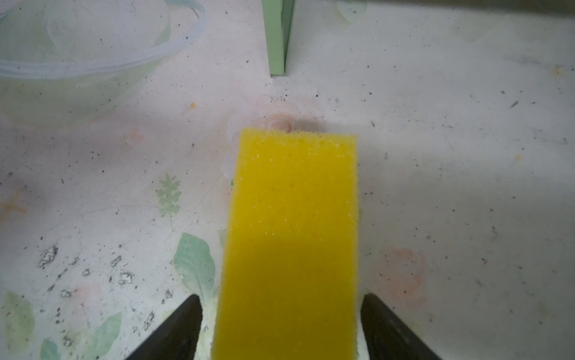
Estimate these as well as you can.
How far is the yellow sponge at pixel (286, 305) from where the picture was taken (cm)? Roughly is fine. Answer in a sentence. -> In this image, the depth of the yellow sponge is roughly 10 centimetres.
